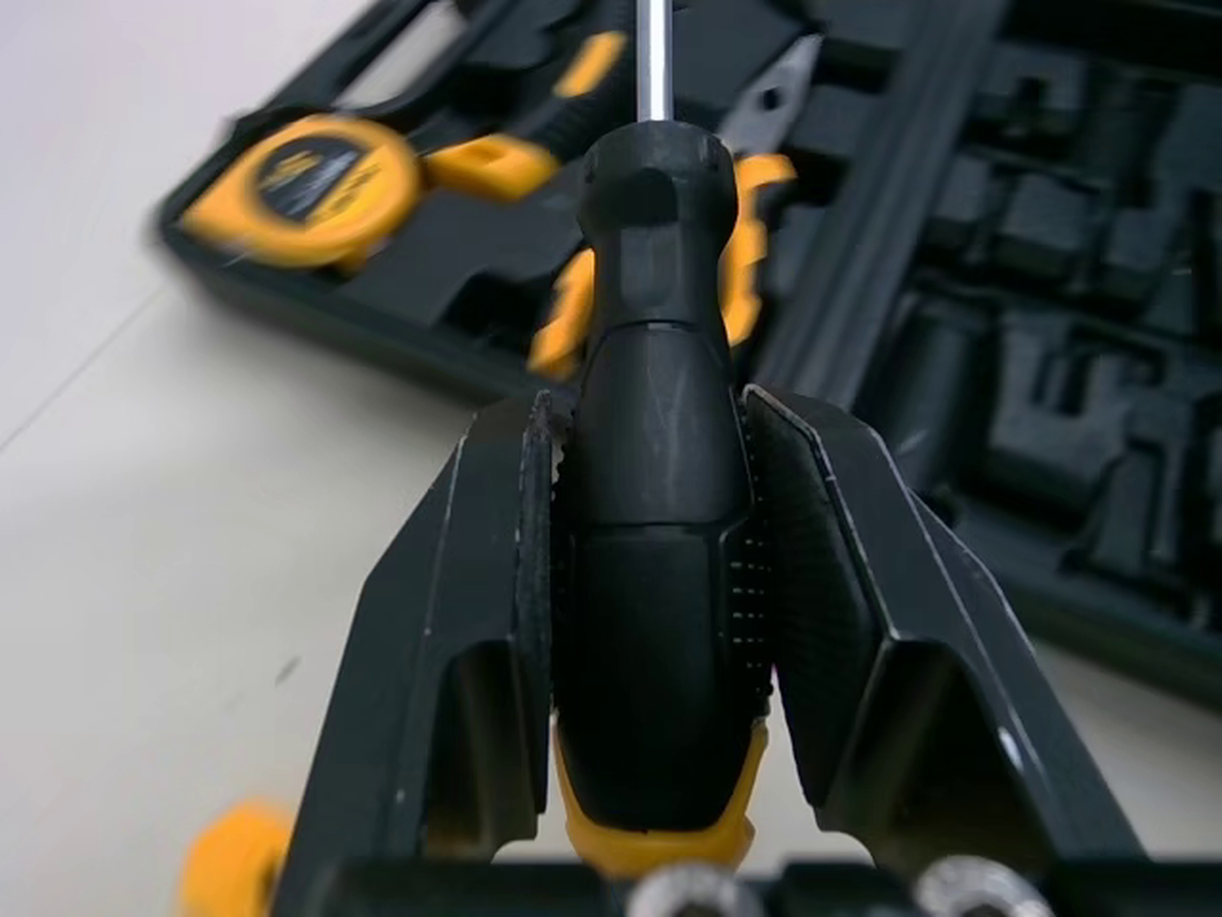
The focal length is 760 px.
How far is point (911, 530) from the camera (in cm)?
6.3
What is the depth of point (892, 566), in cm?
6.0
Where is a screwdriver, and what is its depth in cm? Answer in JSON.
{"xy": [659, 658], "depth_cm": 7.1}
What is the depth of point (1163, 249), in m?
0.20
